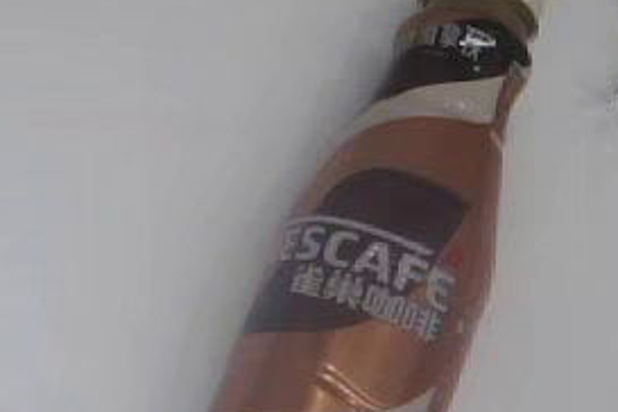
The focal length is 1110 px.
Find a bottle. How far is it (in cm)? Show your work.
Position in the image: (381, 306)
Opposite edges: (304, 187), (495, 263)
Size in the image = sqrt((495 - 304)^2 + (263 - 187)^2) = 206 px
True size ≈ 5.3 cm
Depth = focal length * true size / size in the image = 1110 * 5.3 / 206 = 28.6 cm
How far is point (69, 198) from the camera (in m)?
0.322
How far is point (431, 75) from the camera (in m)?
0.291
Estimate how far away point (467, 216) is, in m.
0.279
